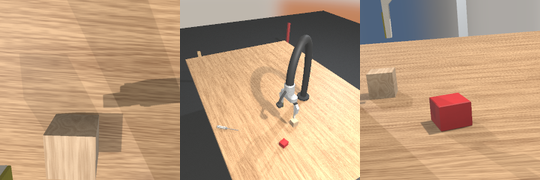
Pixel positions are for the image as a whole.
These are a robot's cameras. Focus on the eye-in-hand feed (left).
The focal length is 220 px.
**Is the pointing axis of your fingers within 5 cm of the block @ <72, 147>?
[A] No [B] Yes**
[B] Yes

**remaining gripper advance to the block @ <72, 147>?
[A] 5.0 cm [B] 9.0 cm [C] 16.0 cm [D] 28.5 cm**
[A] 5.0 cm

